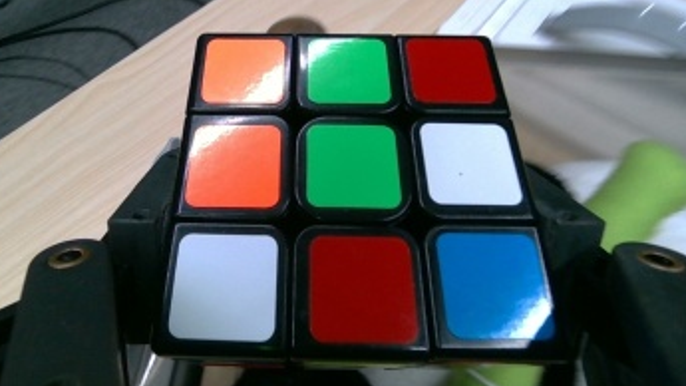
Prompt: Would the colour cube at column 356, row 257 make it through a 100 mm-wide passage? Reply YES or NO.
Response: YES

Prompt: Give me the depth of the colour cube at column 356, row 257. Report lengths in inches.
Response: I'd estimate 2.7 in.

